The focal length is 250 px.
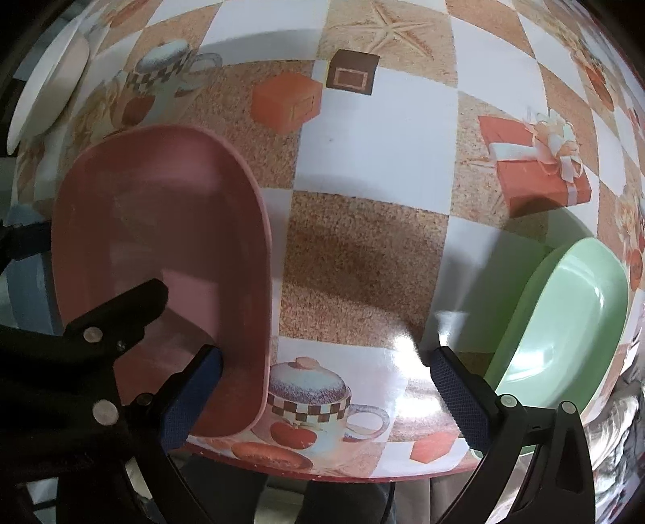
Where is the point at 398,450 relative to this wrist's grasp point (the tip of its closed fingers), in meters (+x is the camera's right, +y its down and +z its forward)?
(0.048, 0.079, 0.000)

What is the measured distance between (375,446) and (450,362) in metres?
0.084

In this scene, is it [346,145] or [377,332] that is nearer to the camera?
[346,145]

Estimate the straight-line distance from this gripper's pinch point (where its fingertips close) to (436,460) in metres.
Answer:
0.130

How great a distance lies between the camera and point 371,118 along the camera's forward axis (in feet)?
0.281

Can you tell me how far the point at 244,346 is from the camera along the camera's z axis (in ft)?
0.355

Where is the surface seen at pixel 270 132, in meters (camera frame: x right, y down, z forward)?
(-0.022, -0.058, 0.088)

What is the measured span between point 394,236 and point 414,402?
0.299 ft

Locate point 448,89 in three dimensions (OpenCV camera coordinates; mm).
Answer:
(57, -85, 79)

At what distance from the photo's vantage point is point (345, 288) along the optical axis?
0.105 metres

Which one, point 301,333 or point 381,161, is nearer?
point 381,161

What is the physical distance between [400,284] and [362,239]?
2.6cm

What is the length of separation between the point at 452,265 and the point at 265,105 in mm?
107

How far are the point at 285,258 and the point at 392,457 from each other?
14.8 cm

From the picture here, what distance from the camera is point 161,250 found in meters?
0.099

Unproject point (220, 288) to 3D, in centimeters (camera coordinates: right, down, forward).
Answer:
(-4.6, 0.6, 10.3)

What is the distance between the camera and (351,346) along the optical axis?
11.2cm

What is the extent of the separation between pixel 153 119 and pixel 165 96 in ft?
0.045

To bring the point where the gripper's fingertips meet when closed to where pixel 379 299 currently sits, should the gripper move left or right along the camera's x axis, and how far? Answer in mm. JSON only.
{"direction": "right", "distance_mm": 22}

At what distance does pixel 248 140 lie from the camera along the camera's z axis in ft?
0.294

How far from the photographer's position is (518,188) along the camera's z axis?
0.090m

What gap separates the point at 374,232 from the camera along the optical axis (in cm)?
9.9

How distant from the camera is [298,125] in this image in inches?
3.45

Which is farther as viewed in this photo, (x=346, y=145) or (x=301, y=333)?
(x=301, y=333)

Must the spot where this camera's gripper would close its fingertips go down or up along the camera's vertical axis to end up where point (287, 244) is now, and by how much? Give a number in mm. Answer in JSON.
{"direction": "up", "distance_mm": 49}
